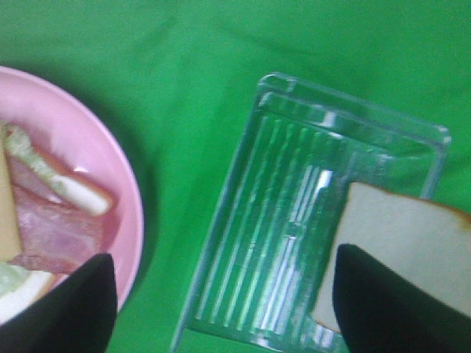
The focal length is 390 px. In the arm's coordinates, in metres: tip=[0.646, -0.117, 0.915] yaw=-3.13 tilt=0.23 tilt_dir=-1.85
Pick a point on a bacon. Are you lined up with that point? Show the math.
Bacon: at (60, 235)
Going straight down, the gripper lands at: (197, 181)
Offset right in the picture ≈ -0.089 m
Offset up in the picture ≈ -0.029 m
Picture right, in the arm's axes = (cos(yaw), sin(yaw)) = (cos(-3.13), sin(-3.13)) = (-1.000, -0.012)
Picture up, in the arm's axes = (-sin(yaw), cos(yaw)) = (0.012, -1.000)
Move = offset right × picture right + offset up × picture up = -0.089 × (-1.000, -0.012) + (-0.029) × (0.012, -1.000) = (0.089, 0.030) m
New position = tip + move = (0.646, -0.117) + (0.089, 0.030) = (0.735, -0.087) m
Distance to move = √(0.089² + 0.030²) = 0.094 m
Lined up (within 0.02 m)? 0.094 ≥ 0.02, so no
